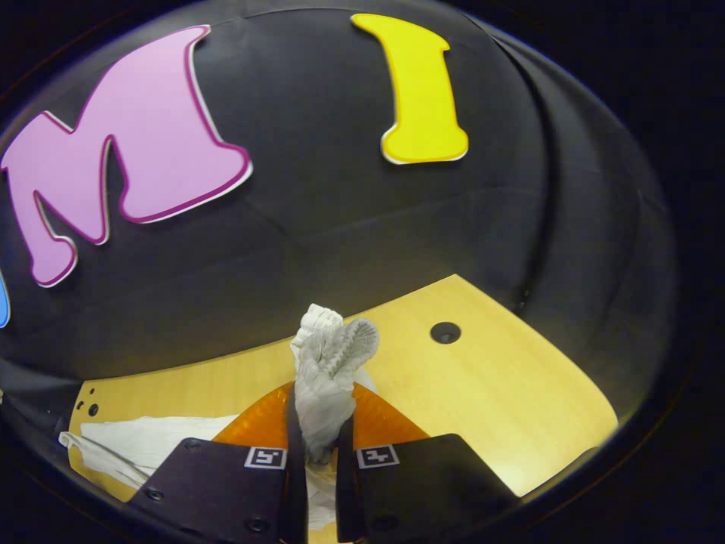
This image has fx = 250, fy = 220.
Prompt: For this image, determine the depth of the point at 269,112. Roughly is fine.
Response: 196 mm

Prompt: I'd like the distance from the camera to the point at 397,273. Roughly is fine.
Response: 444 mm

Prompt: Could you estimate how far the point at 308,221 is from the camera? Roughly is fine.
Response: 306 mm

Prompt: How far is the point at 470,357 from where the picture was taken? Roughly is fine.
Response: 327 mm

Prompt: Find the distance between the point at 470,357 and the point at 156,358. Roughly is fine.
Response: 561 mm

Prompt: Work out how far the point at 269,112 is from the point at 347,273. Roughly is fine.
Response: 289 mm

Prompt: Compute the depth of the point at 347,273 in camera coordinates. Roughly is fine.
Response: 390 mm

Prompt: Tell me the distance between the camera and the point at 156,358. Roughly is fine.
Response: 308 mm

